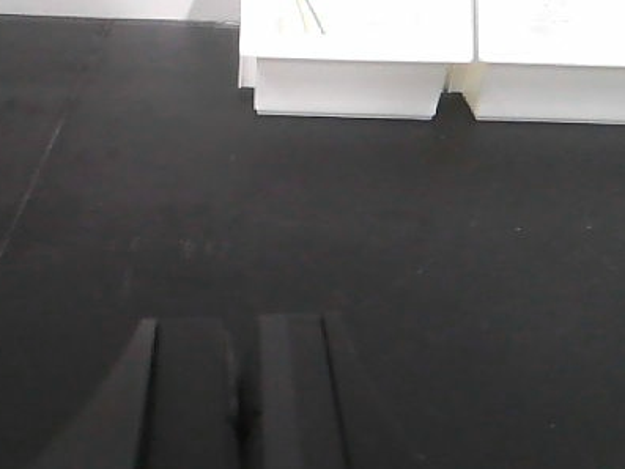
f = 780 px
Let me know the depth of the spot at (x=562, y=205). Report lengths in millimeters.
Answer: approx. 480 mm
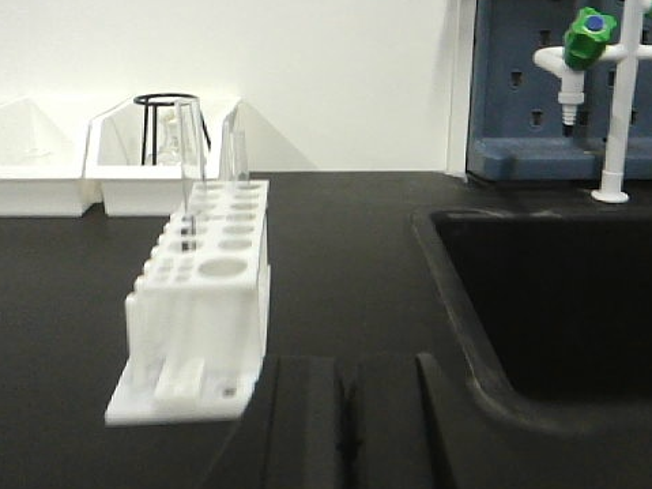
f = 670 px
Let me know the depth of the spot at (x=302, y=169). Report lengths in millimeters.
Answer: approx. 1023 mm
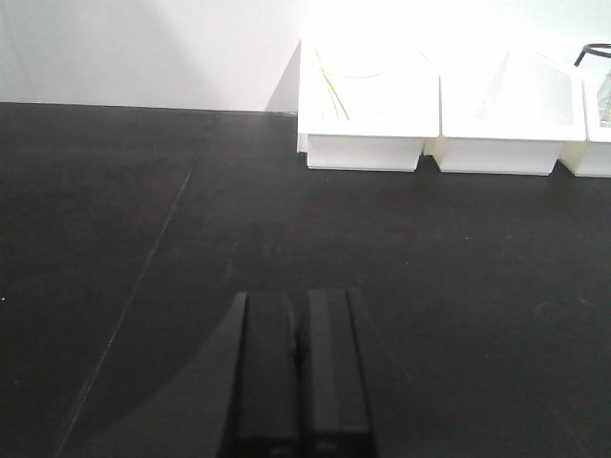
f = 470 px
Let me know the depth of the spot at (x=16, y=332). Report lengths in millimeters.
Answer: approx. 329 mm
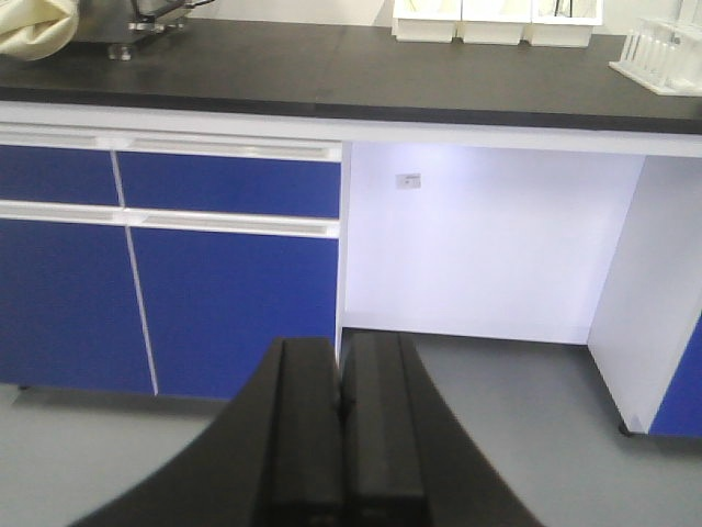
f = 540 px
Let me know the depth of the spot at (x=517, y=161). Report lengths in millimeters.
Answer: approx. 1242 mm
